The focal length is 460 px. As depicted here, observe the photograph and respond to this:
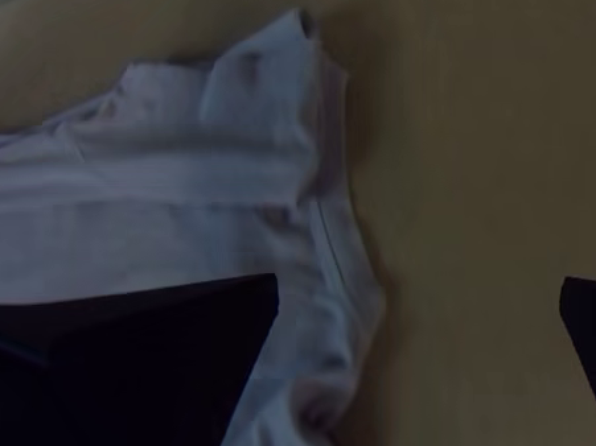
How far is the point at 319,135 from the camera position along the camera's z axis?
0.275m

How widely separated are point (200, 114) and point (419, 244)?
0.175 m

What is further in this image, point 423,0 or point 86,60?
point 86,60

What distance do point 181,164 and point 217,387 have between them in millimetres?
227

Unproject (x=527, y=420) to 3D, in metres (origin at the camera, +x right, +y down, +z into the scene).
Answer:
(0.128, 0.123, 0.228)

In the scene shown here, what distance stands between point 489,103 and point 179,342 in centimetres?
27.9

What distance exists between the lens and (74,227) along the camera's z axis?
1.075ft

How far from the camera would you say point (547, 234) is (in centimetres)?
25.4

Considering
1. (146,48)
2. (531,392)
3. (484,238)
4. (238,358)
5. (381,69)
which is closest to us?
(238,358)

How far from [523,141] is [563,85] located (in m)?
0.061

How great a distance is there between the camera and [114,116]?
13.06 inches

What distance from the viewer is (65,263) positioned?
0.321 metres

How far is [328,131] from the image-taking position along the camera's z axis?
28.4 centimetres

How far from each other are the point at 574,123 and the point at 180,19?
13.33 inches

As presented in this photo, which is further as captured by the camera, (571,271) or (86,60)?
(86,60)

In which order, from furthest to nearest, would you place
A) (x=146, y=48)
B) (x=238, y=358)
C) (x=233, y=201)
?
(x=146, y=48) → (x=233, y=201) → (x=238, y=358)

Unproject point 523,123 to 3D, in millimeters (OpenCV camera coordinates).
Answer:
(152, -68, 277)

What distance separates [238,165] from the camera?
0.281 m

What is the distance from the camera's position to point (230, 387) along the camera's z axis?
9.2cm

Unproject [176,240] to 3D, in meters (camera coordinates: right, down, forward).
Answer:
(-0.084, 0.013, 0.304)

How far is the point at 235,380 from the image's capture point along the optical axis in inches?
3.69

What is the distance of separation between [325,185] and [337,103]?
5.7 centimetres

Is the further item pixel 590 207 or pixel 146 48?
pixel 146 48
